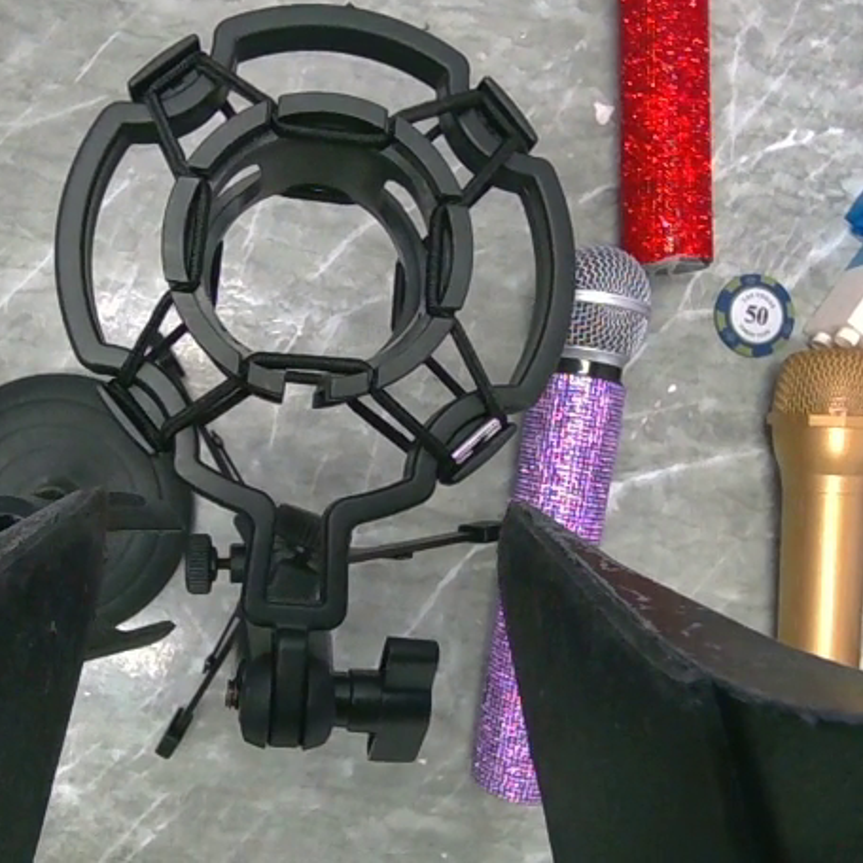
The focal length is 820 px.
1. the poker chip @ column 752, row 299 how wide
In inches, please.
about 1.6 in
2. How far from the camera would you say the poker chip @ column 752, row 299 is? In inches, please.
about 15.4 in
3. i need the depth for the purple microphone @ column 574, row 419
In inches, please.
about 13.5 in
